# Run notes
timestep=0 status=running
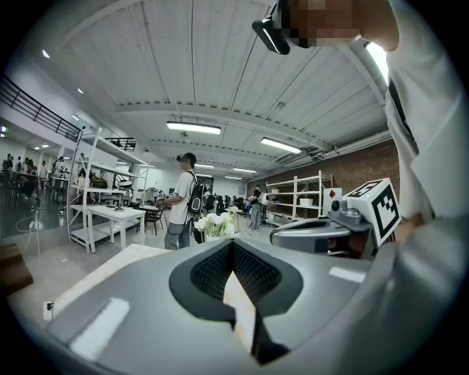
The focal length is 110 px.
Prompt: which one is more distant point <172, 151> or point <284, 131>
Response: Point <172, 151> lies farther out.

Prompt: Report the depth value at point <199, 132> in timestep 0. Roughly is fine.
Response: The camera is 3.1 m from point <199, 132> in timestep 0.

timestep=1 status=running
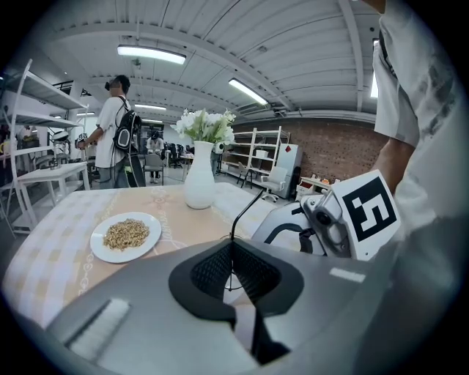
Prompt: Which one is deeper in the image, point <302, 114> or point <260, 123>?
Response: Point <260, 123> is further.

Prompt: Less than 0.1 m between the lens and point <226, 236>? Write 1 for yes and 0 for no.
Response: 0

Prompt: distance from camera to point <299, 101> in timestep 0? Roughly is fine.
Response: Close to 1.6 m.

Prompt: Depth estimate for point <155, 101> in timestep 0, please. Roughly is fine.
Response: Its depth is about 1.7 m.

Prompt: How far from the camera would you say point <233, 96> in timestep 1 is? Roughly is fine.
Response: I'd estimate 3.2 m.

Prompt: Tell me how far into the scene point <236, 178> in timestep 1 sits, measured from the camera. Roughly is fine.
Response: Roughly 4.5 m from the viewpoint.

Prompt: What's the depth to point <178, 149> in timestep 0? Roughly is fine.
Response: Close to 4.2 m.

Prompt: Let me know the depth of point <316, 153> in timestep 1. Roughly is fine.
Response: Roughly 2.7 m.

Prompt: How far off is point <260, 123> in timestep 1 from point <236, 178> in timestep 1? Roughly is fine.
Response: Straight line: 2.5 m.

